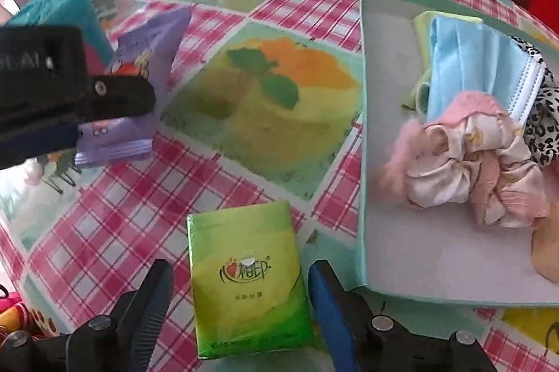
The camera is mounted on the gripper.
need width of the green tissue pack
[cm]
4.4 cm
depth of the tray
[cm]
12.3 cm
